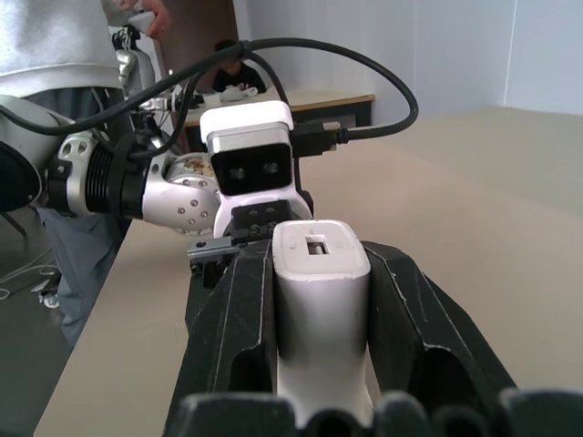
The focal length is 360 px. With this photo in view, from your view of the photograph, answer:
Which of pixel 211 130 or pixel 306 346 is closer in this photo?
pixel 306 346

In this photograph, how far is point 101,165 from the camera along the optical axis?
0.850 feet

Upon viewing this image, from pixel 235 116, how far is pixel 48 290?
1.515 m

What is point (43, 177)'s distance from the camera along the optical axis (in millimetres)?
259

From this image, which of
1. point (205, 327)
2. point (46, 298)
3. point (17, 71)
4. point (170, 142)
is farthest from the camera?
point (46, 298)

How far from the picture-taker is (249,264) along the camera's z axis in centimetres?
7.7

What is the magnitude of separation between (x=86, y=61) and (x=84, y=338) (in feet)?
2.616

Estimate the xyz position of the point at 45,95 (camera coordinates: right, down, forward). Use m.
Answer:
(-0.539, -0.275, 0.792)

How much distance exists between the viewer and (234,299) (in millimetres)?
66

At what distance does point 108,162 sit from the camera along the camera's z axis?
260mm

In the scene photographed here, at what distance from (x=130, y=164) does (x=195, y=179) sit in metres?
0.048

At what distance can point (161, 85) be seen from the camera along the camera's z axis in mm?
198

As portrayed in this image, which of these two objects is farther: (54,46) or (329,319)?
(54,46)

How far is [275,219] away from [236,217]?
2.5 centimetres

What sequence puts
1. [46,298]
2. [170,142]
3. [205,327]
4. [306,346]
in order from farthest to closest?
[46,298], [170,142], [306,346], [205,327]

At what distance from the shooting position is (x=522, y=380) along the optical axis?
169 millimetres

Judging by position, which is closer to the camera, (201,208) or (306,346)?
(306,346)

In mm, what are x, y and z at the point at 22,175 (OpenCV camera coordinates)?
(-187, -30, 251)

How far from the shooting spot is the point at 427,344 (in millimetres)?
59

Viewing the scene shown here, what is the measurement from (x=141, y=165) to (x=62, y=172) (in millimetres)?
55

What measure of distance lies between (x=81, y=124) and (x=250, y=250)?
20.7 centimetres

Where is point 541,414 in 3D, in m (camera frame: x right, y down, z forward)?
(0.033, 0.025, 0.046)

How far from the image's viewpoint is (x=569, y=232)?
0.311 metres
